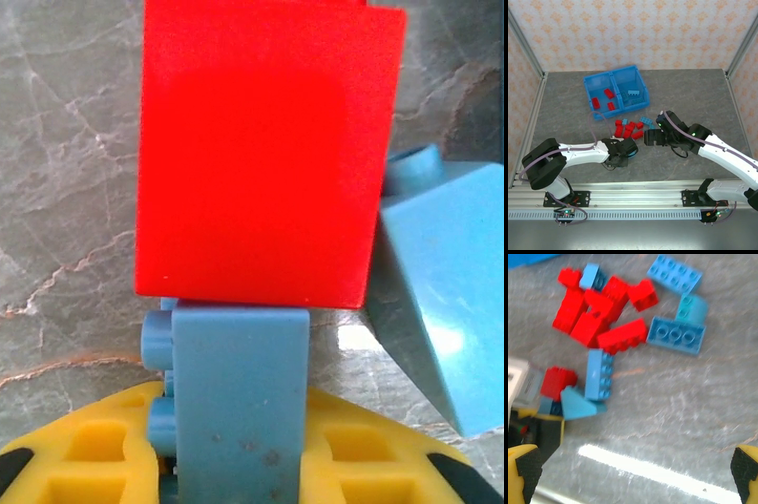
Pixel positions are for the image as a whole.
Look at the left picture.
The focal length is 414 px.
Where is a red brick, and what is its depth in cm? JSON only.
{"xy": [265, 157], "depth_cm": 5.2}
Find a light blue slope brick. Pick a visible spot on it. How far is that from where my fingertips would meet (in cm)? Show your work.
Where the fingertips would meet: at (228, 406), depth ≈ 9.4 cm
Light blue slope brick: at (480, 306), depth ≈ 5.7 cm
Ahead = object depth - fingertip depth = 5.7 - 9.4 = -3.7 cm
Right of the fingertips ≈ 3.5 cm
Down from the fingertips ≈ -2.7 cm
Total distance = sqrt(ahead^2 + right^2 + down^2) = sqrt((-3.7)^2 + 3.5^2 + (-2.7)^2) = 5.8 cm
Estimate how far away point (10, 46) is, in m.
0.078
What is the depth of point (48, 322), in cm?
9.0
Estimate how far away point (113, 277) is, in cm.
8.8
